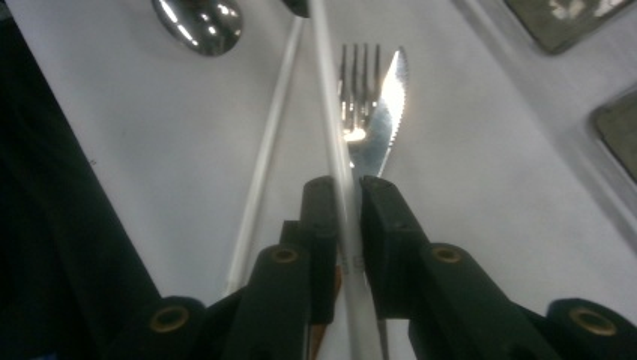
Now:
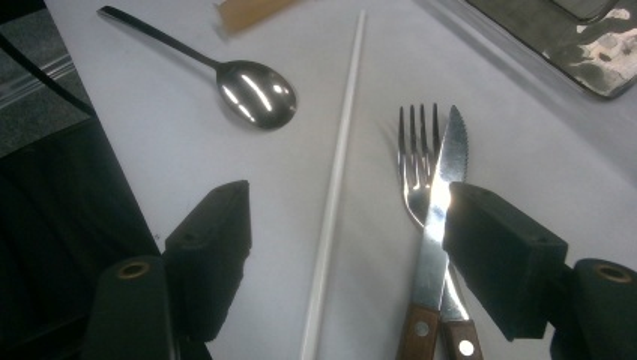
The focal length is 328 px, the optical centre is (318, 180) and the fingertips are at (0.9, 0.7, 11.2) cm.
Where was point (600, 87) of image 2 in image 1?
[548, 40]
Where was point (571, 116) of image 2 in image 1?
[515, 68]
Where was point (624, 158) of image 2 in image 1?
[550, 115]
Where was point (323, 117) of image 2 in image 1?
[269, 47]
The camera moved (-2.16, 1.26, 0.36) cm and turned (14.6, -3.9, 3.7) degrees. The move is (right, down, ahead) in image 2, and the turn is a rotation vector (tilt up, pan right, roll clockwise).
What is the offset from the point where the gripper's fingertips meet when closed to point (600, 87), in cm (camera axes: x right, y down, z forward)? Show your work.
Match in image 1: (548, 40)
Lens distortion: small
With the camera's turn undone = (548, 40) rotated by (-14.6, 3.9, -3.7) degrees = (556, 112)
Parallax in x = 556 - 600 = -44 px
Pixels from centre = 556 - 318 = 238 px
Depth = (focal length * move right - pixels from centre * move ahead) / parallax = (328 * (-2.16) - 238 * 0.36) / (-44) = (-708.48 - 85.68) / (-44) = -794.16 / (-44) = 18.0 cm
Right of the camera ≈ 15.7 cm
Down from the camera ≈ -5.2 cm
Offset = (right, down, depth) - fingertips = (15.7, -5.2, 18.0) - (0.9, 0.7, 11.2) = (14.8, -5.9, 6.8) cm
If I closed now, would that point be between the fingertips? no
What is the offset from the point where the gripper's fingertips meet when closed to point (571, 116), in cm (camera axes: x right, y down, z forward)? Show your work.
Match in image 1: (515, 68)
Lens distortion: small
With the camera's turn undone = (515, 68) rotated by (-14.6, 3.9, -3.7) degrees = (529, 140)
Parallax in x = 529 - 571 = -42 px
Pixels from centre = 529 - 318 = 211 px
Depth = (focal length * move right - pixels from centre * move ahead) / parallax = (328 * (-2.16) - 211 * 0.36) / (-42) = (-708.48 - 75.96) / (-42) = -784.44 / (-42) = 18.7 cm
Right of the camera ≈ 14.6 cm
Down from the camera ≈ -3.7 cm
Offset = (right, down, depth) - fingertips = (14.6, -3.7, 18.7) - (0.9, 0.7, 11.2) = (13.7, -4.4, 7.5) cm
If I closed now, would that point be between the fingertips? no
